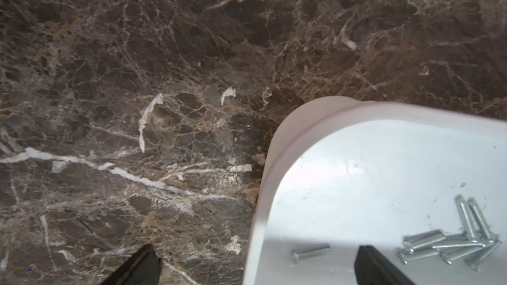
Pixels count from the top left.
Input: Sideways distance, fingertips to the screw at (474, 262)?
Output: 19.4 cm to the right.
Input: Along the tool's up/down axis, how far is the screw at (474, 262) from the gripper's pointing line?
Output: 9.7 cm down.
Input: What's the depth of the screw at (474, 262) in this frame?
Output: 19.5 cm.
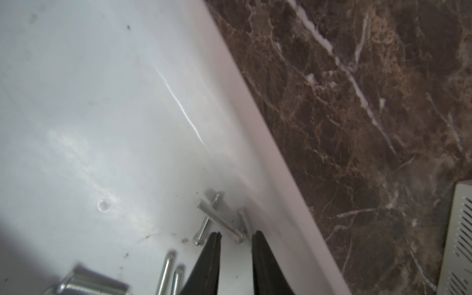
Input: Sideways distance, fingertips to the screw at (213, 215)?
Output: 1.4 cm to the left.
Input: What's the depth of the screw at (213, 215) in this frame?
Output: 11.1 cm.
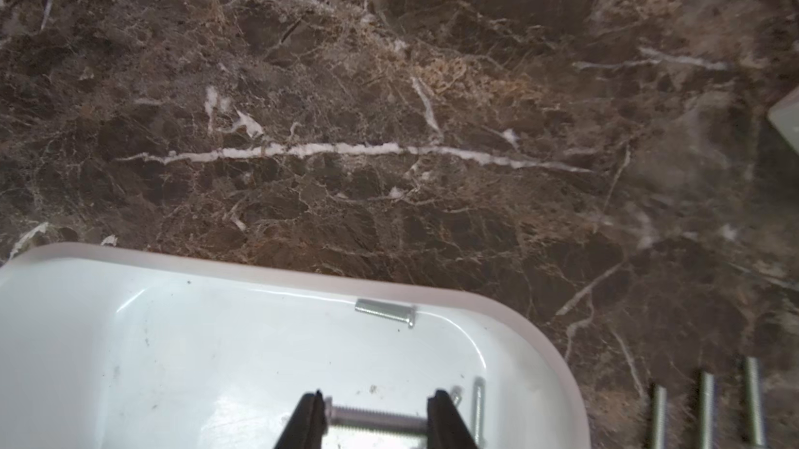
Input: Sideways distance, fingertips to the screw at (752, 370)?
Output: 19.6 cm to the right.
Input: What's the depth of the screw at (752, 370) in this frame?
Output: 16.7 cm.
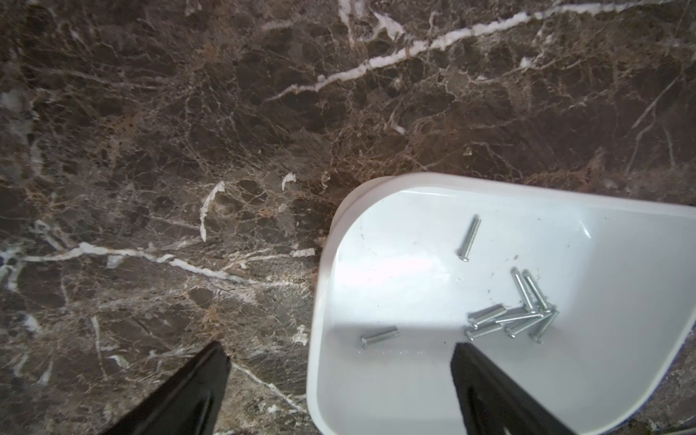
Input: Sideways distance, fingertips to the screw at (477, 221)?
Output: 10.4 cm to the right.
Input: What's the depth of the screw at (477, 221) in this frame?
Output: 18.6 cm.
